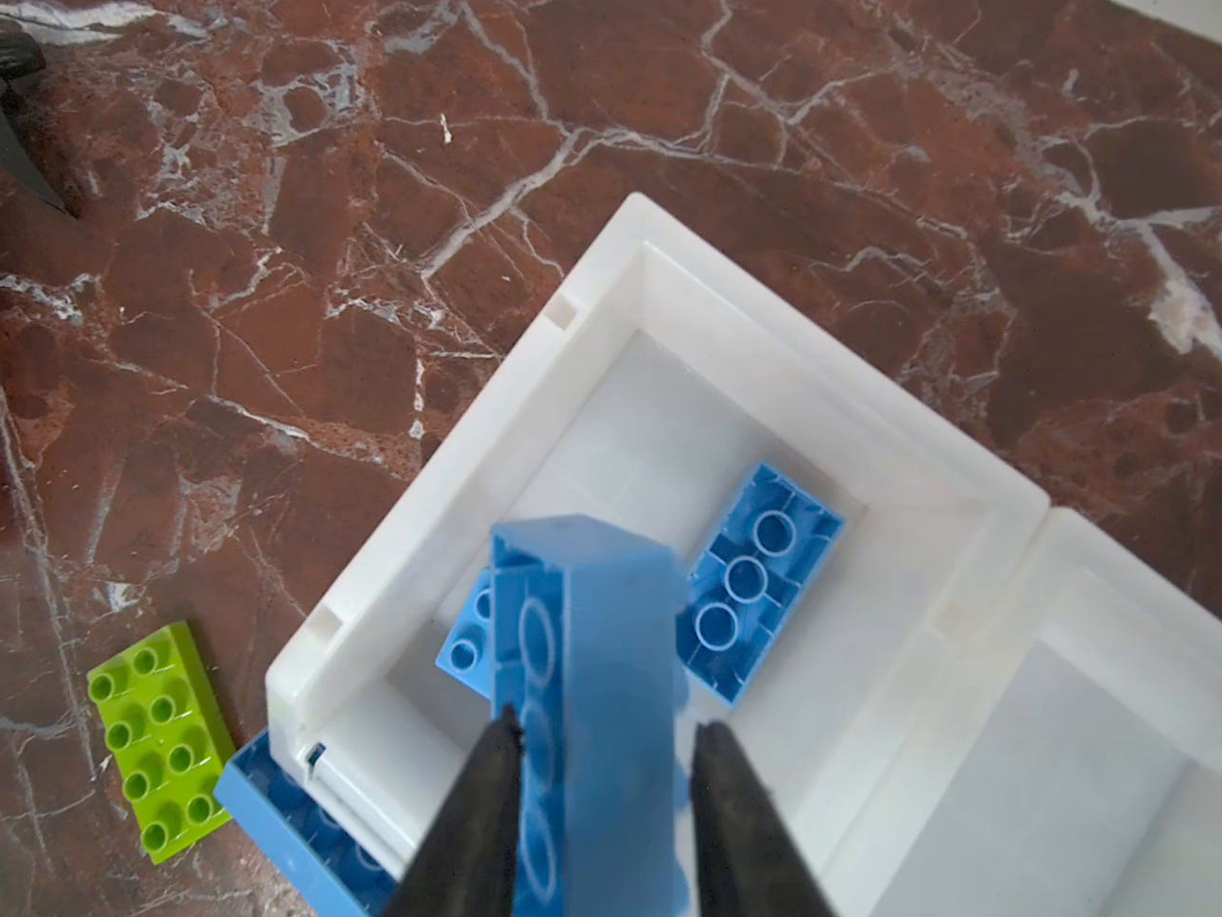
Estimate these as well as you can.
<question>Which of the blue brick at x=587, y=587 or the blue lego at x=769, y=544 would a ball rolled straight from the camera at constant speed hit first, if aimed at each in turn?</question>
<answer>The blue brick.</answer>
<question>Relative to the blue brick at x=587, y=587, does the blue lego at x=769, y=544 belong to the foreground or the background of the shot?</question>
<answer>The background.</answer>
